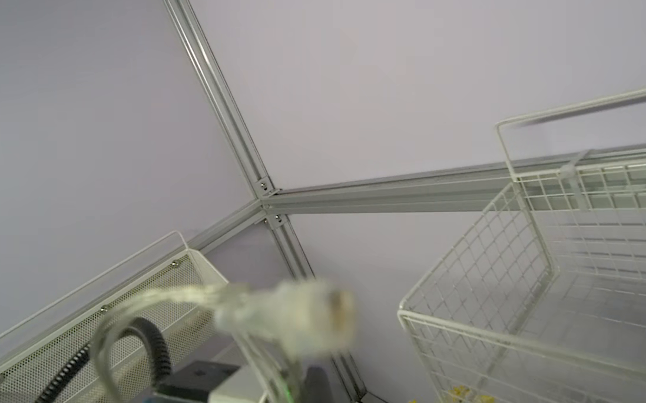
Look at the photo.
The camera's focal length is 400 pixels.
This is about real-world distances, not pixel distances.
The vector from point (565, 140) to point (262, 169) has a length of 0.507 m.
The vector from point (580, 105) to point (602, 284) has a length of 0.167 m.
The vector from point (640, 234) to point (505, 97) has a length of 0.127 m.
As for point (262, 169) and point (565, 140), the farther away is point (262, 169).
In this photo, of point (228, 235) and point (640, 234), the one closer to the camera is point (640, 234).
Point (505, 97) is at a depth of 0.321 m.
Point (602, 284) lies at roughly 0.347 m from the camera.
